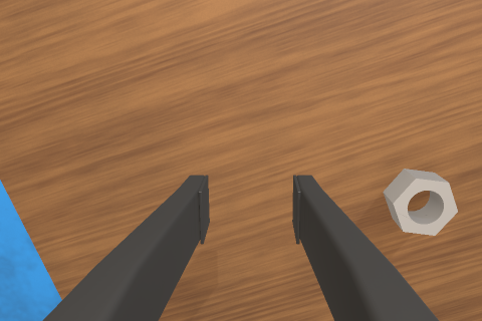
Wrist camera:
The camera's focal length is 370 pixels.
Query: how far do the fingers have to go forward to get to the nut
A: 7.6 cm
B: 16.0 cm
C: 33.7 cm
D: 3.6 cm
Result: D
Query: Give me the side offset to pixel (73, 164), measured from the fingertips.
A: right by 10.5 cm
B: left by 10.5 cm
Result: B
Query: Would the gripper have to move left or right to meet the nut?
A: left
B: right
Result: B
